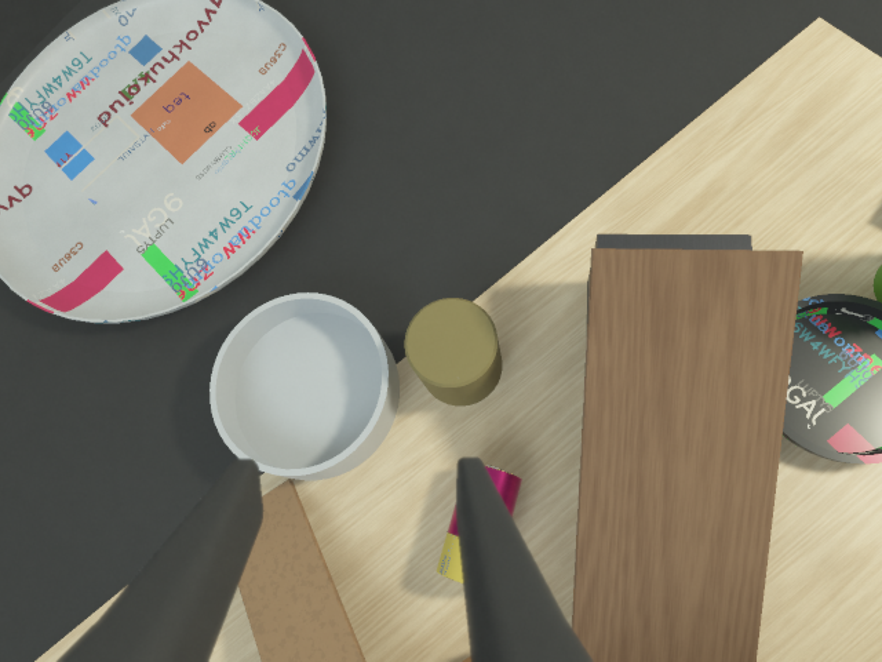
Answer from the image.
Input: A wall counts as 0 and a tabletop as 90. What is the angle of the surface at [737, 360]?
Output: 62°
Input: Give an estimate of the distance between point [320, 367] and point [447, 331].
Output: 8.0 cm
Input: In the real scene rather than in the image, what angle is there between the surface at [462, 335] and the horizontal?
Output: 0°
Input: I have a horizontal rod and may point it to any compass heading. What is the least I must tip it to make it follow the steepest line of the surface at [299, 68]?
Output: 23°
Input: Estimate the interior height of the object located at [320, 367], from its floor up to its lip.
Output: 2.2 cm
